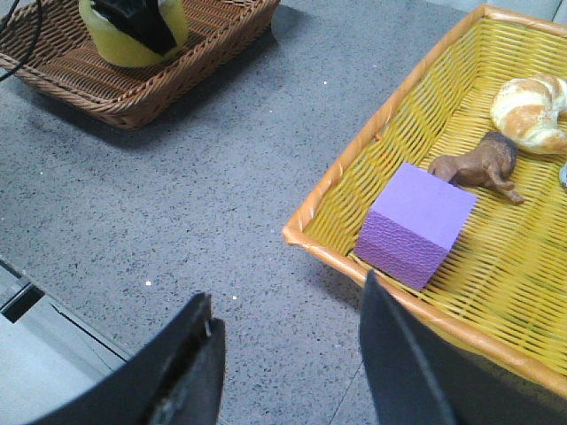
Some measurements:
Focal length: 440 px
Project the fingertip-to-bread roll at (526, 108) vector onto the approach axis: how long is it? Report lengths in cm. Digits only. Answer: 32.1
how far sideways is the purple block at (416, 219) from the tool tip
Report lengths in cm. Digits only. Count right as positive. Answer: +9.1
Is the yellow woven basket at (494, 300) leftwards compared to the claw? Answer: no
left or right of the jaws: the bread roll at (526, 108) Answer: right
In the direction the gripper is pointing, how far off is the purple block at (416, 219)? Report lengths in cm. Digits only. Answer: 18.5
How far forward of the tool tip is the yellow woven basket at (494, 300), along the tool axis? Report lengths in cm. Digits only. Answer: 19.2
